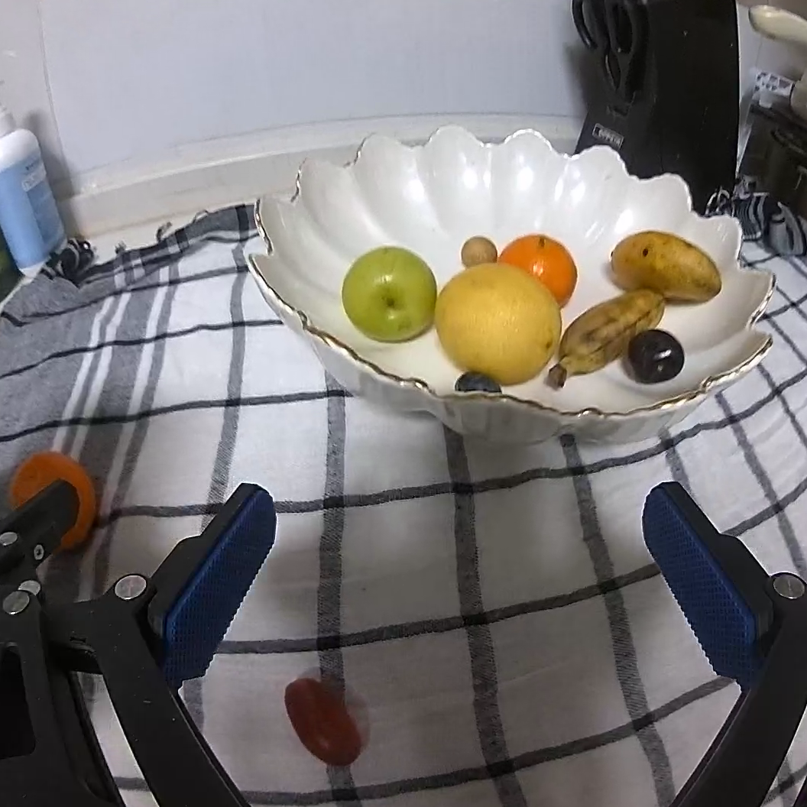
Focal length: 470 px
Question: Turn this picture upside down. Is the green apple then on the right or left of the knife block @ (x=662, y=86)?
Answer: right

Question: Should a gripper that must stay clear of the mango avoid moving left from the yellow citrus, as seen by the camera?
Answer: no

Question: Where, right or left, would the white scalloped bowl @ (x=528, y=186) be in a left-right mirrored copy of the picture?
Answer: left

Question: Does a tool sliding straight from the green apple to the mango move toward the image's right edge?
Answer: yes

Question: Moving straight at a fixed speed, which of the small red fruit @ (x=323, y=718) or the green apple would take the camera more seconds to touch?
Answer: the green apple

Question: To get the white scalloped bowl @ (x=528, y=186) out of the picture by the shortest sideways route, do I slide it right or left?
Answer: right

